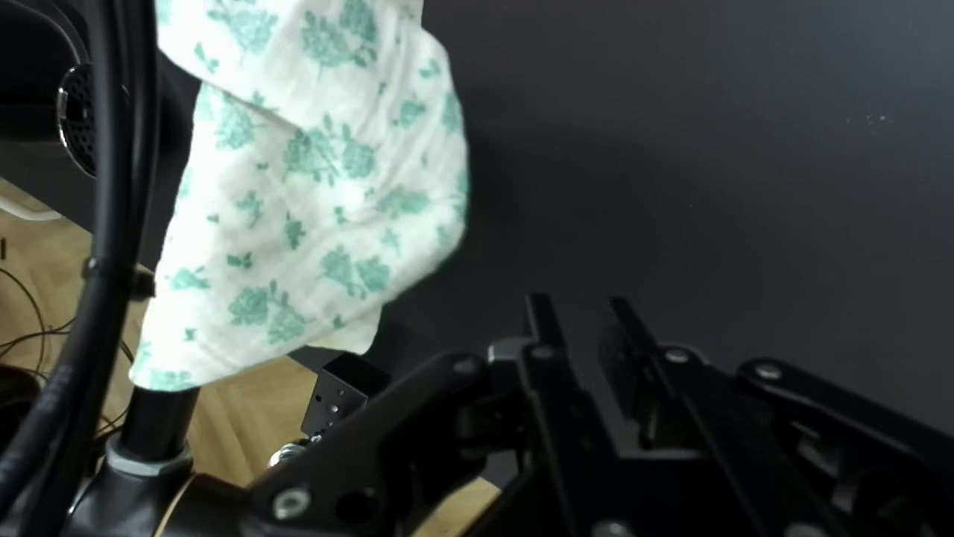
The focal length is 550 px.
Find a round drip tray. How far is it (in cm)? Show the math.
Position in the image: (80, 134)
Edge pixels: (72, 67), (77, 166)
Span in pixels = sqrt((77 - 72)^2 + (166 - 67)^2) = 99 px
Real span: about 7.8 cm
Depth = focal length * real span / span in pixels = 550 * 7.8 / 99 = 43.3 cm
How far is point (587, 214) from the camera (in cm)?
35.1
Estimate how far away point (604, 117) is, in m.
0.333
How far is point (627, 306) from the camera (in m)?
0.160
